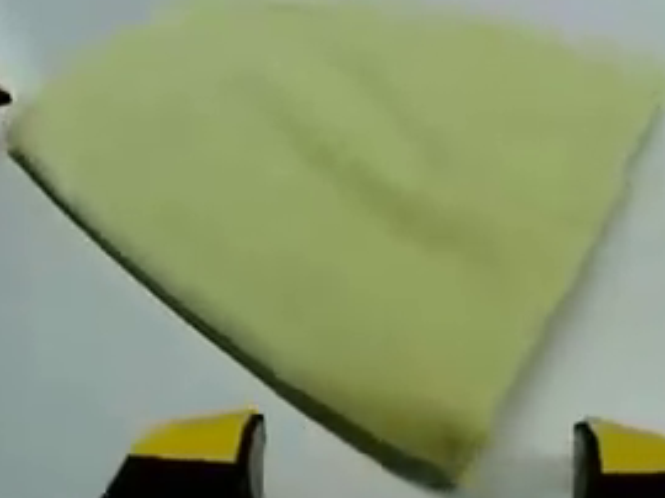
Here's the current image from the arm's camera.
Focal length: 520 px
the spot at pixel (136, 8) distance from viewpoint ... 45 centimeters
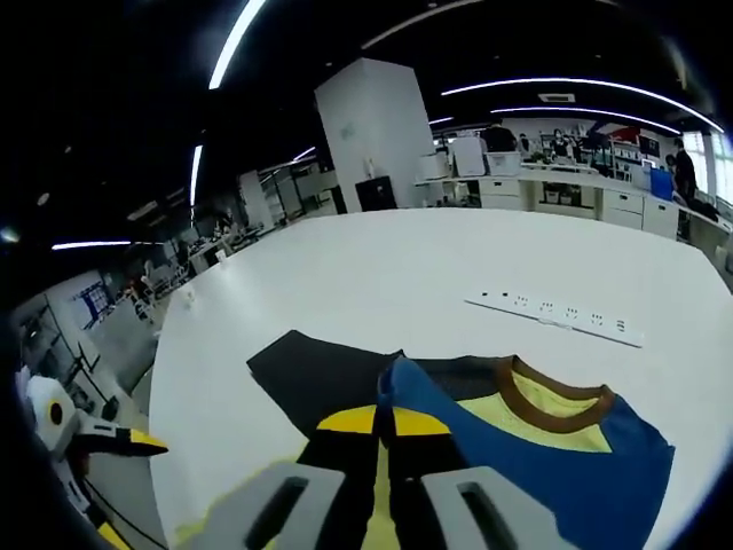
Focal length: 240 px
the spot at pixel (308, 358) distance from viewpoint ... 33 centimeters
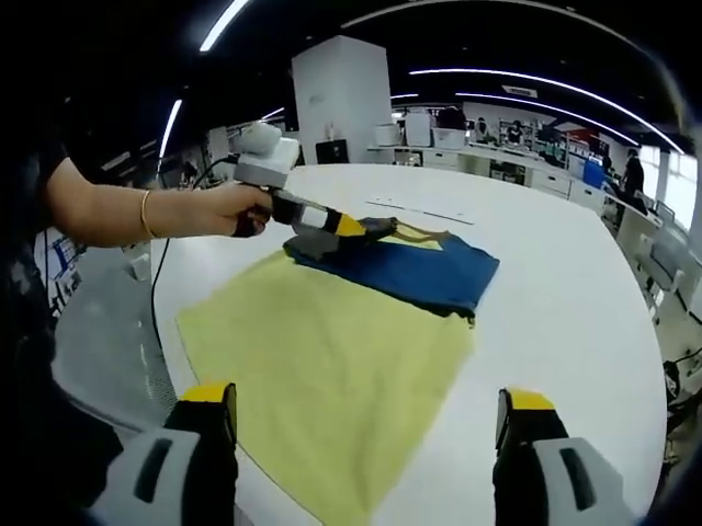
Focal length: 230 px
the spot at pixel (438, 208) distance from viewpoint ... 53 centimeters
